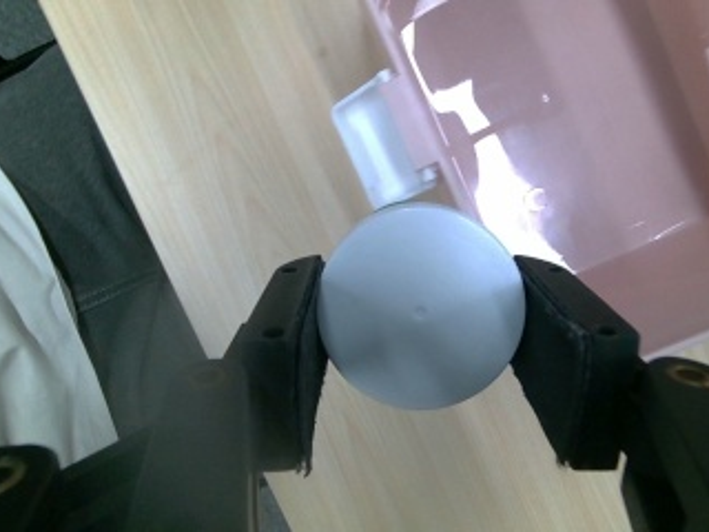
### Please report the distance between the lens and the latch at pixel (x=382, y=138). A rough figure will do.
189 mm

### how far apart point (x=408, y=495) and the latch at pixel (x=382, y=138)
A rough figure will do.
238 mm

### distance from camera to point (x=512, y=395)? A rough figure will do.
297 mm

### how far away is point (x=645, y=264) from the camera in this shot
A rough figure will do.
258 mm

